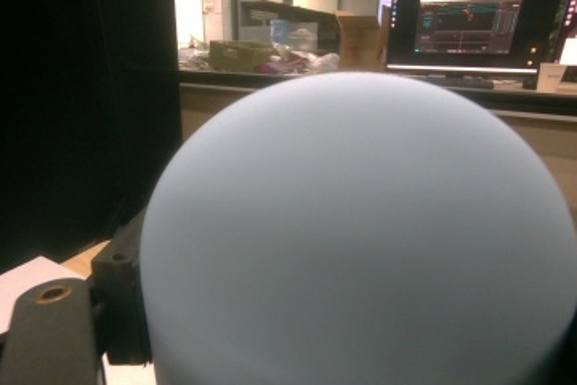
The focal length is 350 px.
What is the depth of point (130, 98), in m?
1.20
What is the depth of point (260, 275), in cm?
6.1
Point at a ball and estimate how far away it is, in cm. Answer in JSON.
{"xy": [355, 233], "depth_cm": 6.1}
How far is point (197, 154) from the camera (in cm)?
7.3
